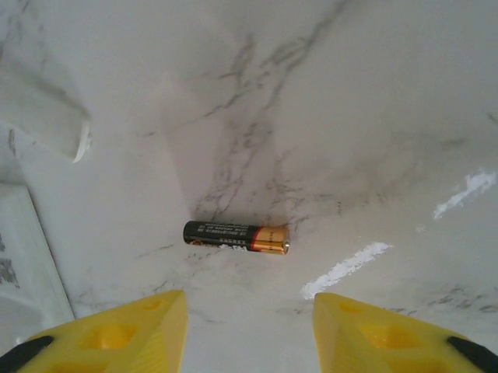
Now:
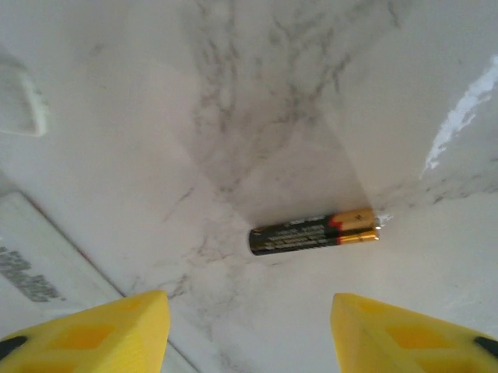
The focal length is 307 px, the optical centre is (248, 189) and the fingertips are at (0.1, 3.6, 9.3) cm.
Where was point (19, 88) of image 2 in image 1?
[78, 129]
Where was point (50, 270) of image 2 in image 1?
[20, 259]
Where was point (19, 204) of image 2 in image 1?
[21, 197]
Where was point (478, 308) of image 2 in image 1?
out of view
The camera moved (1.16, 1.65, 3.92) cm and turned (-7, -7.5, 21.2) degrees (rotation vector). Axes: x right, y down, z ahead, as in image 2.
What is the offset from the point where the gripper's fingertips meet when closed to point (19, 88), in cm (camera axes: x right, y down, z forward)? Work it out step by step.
In image 1: (78, 129)
Lens distortion: small
Without the rotation = (78, 129) rotated by (7, 7.5, -21.2) degrees = (108, 151)
Disparity in x = 108 - 19 = 89 px
Pixels from centre = 108 - 248 = -140 px
Depth = (focal length * move right - pixels from centre * move ahead) / disparity = (307 * 1.16 - (-140) * 3.92) / 89 = (356.12 - (-548.8)) / 89 = 904.92 / 89 = 10.2 cm
Right of the camera = (x - centre x) * depth / focal length = (19 - 248) * 10.2 / 307 = -7.6 cm
Down from the camera = (y - centre y) * depth / focal length = (88 - 189) * 10.2 / 307 = -3.4 cm
Offset = (right, down, depth) - fingertips = (-7.6, -3.4, 10.2) - (0.1, 3.6, 9.3) = (-7.7, -7.0, 0.9) cm
Between the fingers? no
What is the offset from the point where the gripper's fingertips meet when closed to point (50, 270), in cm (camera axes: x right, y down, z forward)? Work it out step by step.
In image 1: (20, 259)
Lens distortion: small
Without the rotation = (20, 259) rotated by (7, 7.5, -21.2) degrees = (111, 280)
Disparity in x = 111 - 50 = 61 px
Pixels from centre = 111 - 248 = -137 px
Depth = (focal length * move right - pixels from centre * move ahead) / disparity = (307 * 1.16 - (-137) * 3.92) / 61 = (356.12 - (-537.04)) / 61 = 893.16 / 61 = 14.6 cm
Right of the camera ~ -9.6 cm
Down from the camera ~ 3.9 cm
Offset = (right, down, depth) - fingertips = (-9.6, 3.9, 14.6) - (0.1, 3.6, 9.3) = (-9.7, 0.3, 5.3) cm
Between the fingers? no
